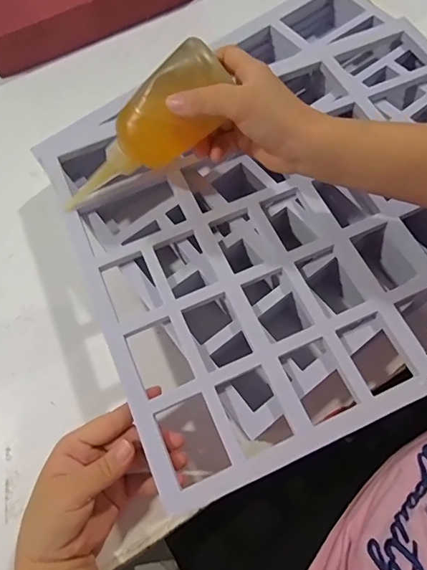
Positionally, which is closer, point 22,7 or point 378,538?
point 378,538

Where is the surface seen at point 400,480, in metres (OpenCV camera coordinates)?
(0.150, 0.157, 0.360)

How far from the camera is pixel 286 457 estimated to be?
1.009 ft

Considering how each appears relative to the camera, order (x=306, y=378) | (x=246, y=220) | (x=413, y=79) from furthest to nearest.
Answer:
(x=413, y=79)
(x=246, y=220)
(x=306, y=378)

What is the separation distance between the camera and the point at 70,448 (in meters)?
0.324

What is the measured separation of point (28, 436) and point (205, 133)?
0.990 feet

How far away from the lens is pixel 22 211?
1.517 ft

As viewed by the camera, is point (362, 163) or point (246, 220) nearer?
point (362, 163)

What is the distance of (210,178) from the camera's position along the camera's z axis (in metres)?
0.410

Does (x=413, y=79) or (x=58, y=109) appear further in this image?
(x=58, y=109)

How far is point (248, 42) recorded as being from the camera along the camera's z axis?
49.9 centimetres

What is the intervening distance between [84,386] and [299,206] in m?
0.259

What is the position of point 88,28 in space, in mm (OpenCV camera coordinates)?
(-164, -337, 534)

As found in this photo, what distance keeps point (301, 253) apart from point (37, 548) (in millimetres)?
298

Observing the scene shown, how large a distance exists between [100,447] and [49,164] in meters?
0.266

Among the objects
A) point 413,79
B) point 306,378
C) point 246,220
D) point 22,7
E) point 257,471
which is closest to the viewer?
point 257,471

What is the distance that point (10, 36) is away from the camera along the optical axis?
1.632 feet

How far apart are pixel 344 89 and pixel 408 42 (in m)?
0.107

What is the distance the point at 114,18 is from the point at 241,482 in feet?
1.854

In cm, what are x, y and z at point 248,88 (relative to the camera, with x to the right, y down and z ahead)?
(2.6, -14.4, 30.4)

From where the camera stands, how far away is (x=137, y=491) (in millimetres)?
347

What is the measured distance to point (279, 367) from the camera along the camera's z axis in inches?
12.91

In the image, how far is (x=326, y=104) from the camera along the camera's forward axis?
443 millimetres
